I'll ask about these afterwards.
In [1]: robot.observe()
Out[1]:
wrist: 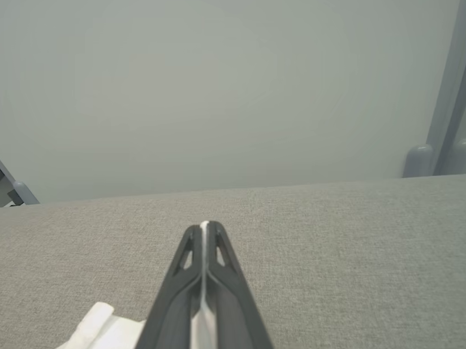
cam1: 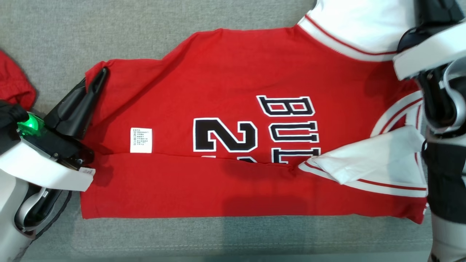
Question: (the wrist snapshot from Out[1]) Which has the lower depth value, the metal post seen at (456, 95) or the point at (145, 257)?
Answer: the point at (145, 257)

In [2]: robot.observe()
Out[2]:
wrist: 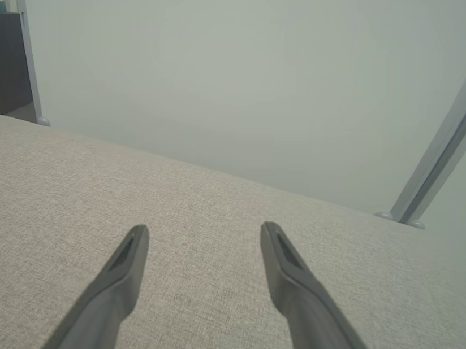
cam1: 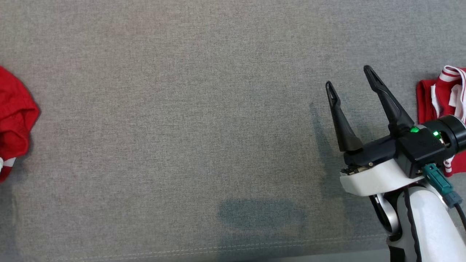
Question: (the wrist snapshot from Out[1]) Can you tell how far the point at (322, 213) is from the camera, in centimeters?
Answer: 23.1 cm

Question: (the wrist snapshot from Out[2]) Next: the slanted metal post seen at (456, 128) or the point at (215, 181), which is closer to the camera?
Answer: the point at (215, 181)

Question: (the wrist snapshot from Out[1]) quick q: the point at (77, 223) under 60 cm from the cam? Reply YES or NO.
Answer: YES

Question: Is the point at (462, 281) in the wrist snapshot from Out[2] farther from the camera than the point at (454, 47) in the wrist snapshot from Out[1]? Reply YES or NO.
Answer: NO

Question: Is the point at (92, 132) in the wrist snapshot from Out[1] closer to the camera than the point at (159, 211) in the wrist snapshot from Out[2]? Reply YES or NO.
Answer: NO

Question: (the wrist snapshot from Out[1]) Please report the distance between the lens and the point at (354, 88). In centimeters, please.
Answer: 49.3 cm

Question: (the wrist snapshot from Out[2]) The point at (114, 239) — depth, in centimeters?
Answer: 21.6 cm

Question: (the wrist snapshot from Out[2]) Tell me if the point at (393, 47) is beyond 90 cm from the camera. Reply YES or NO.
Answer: NO

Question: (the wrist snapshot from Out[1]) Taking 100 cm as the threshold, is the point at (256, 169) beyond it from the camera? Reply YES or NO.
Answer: NO

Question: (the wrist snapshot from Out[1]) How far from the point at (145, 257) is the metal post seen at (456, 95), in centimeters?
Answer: 53.4 cm

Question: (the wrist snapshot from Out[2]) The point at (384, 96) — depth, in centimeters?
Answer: 58.3 cm

